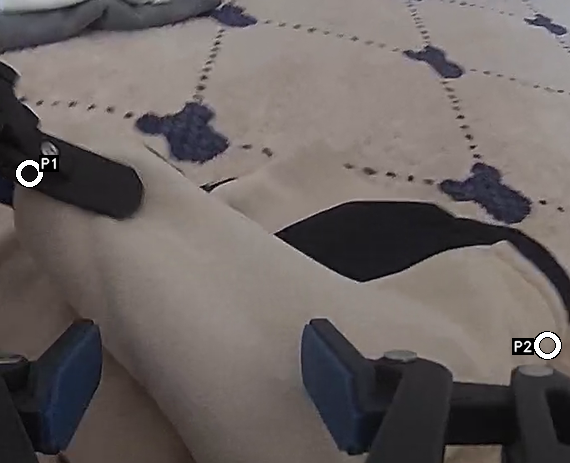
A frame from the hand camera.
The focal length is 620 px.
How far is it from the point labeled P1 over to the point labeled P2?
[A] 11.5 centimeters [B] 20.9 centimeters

[B] 20.9 centimeters

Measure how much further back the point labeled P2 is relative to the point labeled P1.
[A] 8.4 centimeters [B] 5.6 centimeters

[A] 8.4 centimeters

